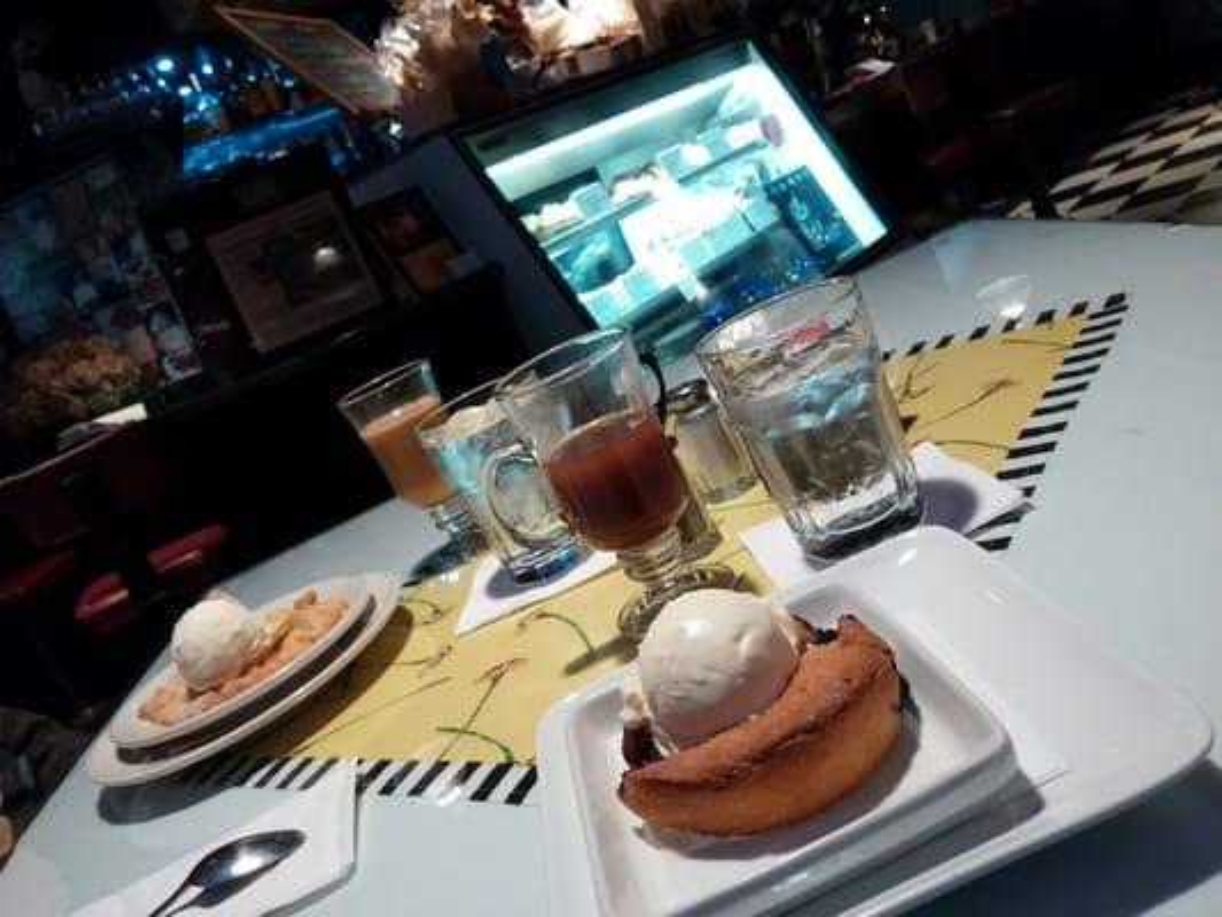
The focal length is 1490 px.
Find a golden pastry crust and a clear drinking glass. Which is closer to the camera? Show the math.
Golden pastry crust: pixel (782, 746), depth ≈ 58.0 cm
Clear drinking glass: pixel (606, 461), depth ≈ 79.3 cm
Comparison: 58.0 < 79.3
Answer: golden pastry crust
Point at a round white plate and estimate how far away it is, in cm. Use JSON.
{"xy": [246, 727], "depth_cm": 85.9}
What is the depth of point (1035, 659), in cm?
62.3
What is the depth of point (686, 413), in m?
0.894
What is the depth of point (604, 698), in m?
0.683
